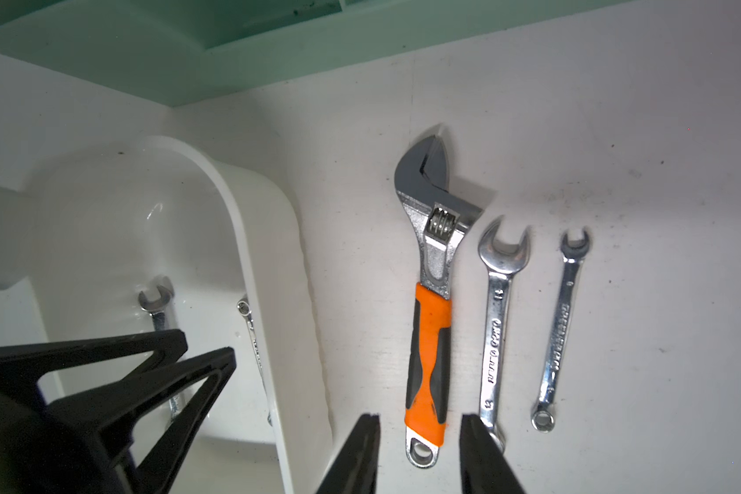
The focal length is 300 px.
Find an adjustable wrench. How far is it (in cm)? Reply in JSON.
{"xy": [442, 216], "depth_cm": 17.2}
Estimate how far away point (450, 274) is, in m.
0.18
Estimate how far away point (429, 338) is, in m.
0.18
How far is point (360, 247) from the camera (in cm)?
19.7
